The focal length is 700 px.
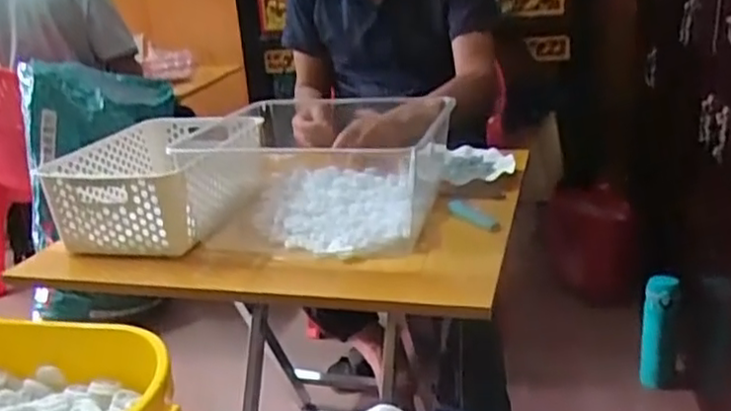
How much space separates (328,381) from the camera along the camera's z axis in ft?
4.461

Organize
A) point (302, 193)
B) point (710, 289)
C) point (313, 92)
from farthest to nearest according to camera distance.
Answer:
point (313, 92), point (710, 289), point (302, 193)

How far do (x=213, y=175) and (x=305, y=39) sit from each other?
684 mm

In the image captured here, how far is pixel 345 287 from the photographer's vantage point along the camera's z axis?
0.753 meters

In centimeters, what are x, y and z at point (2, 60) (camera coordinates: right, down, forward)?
(-95.6, -38.1, 183.9)

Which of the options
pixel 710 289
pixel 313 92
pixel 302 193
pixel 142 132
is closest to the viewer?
pixel 302 193

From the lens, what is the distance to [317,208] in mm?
919

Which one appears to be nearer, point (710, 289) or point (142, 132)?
point (142, 132)

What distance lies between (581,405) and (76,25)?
158.6cm

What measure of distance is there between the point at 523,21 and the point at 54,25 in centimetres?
120.4

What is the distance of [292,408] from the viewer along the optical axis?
1.433m

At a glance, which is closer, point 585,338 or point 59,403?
point 59,403

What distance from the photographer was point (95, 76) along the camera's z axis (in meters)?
1.556

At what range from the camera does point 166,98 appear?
1572mm

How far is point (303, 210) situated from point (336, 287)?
0.643 feet

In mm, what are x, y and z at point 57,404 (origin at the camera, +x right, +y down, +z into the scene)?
(-207, 134, 470)

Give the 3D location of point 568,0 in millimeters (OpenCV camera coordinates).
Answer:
(519, -524, 1786)

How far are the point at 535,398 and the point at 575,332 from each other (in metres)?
0.368

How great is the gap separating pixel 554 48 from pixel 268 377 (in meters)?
1.134

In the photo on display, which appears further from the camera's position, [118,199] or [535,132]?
[535,132]

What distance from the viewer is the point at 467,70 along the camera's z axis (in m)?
1.504

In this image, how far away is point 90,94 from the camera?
1.537 m

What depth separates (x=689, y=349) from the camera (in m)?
1.398
